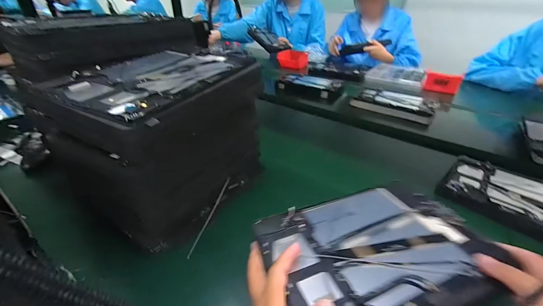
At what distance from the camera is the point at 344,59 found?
148.5 cm

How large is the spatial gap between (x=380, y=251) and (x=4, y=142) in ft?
2.885

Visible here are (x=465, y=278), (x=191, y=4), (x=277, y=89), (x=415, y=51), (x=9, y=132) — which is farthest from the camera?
(x=191, y=4)

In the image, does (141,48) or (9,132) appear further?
(9,132)

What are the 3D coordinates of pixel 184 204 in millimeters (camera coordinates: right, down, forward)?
(-120, 72, 350)

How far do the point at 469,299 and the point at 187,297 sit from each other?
32.1cm

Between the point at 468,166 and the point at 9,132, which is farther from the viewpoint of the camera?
the point at 9,132

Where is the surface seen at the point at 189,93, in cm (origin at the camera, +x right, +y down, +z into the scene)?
(-9.2, -6.7, 28.3)

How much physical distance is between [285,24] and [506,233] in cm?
149.1

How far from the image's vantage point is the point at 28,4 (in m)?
0.979

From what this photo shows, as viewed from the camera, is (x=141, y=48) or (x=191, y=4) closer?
(x=141, y=48)

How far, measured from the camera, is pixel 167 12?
2317 mm

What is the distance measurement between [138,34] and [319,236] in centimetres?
38.8

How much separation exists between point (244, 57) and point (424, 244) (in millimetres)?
346

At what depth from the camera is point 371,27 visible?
1.363m

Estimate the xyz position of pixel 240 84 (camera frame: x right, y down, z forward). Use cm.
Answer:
(-4.3, -9.5, 35.1)

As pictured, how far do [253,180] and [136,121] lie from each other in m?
0.268

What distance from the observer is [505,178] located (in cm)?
49.2

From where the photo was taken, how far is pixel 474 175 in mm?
502

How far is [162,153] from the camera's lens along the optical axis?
10.42 inches

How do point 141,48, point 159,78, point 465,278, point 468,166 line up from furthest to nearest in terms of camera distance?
1. point 468,166
2. point 141,48
3. point 159,78
4. point 465,278

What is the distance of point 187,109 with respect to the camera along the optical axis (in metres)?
0.280

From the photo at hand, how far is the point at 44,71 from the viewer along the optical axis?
319 mm
